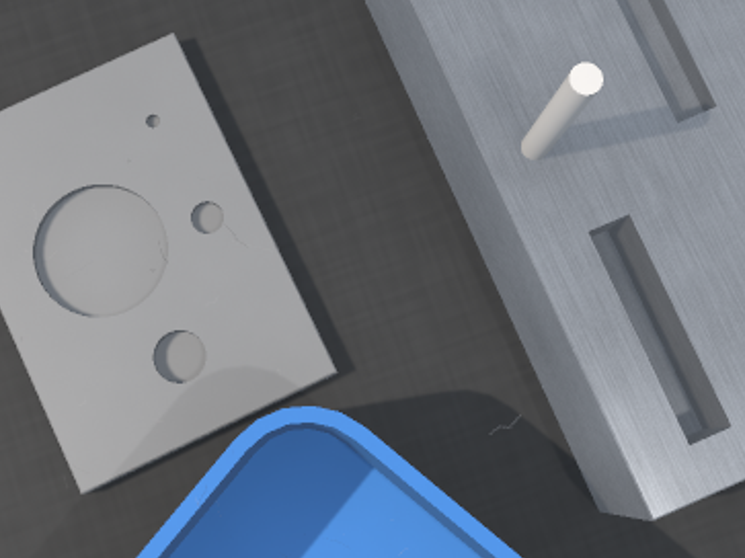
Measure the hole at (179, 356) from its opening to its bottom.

0.6 centimetres

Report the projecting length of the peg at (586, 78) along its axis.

6.2 centimetres

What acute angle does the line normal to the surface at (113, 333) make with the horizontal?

90°

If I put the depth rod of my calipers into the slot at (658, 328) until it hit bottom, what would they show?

2.4 centimetres

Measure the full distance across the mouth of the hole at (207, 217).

1.0 centimetres

